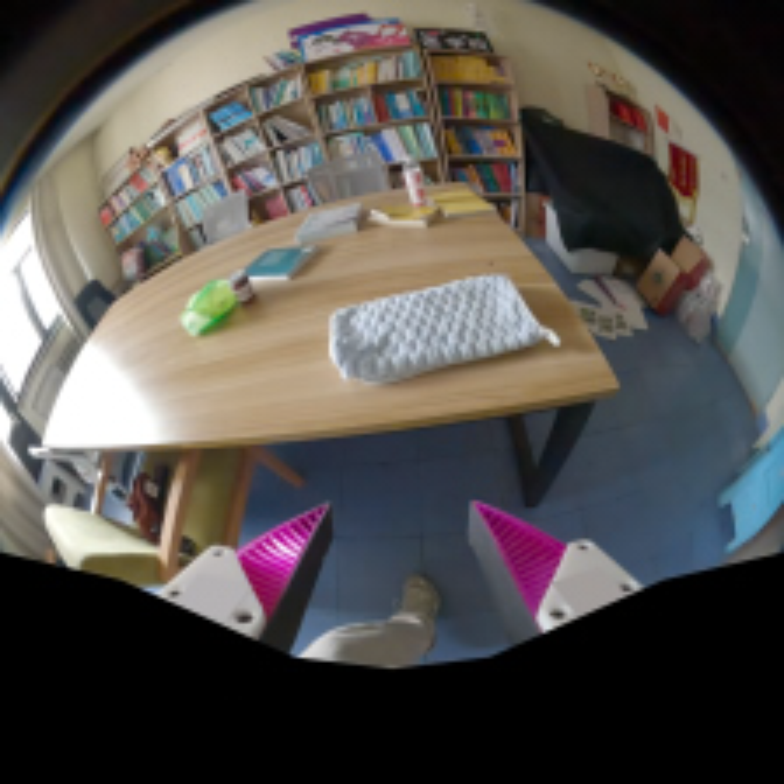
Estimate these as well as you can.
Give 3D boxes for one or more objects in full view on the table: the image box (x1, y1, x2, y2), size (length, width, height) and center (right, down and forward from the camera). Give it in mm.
1. white quilted pouch: [329, 276, 560, 385]; [367, 180, 52]; [79, -115, 512] mm

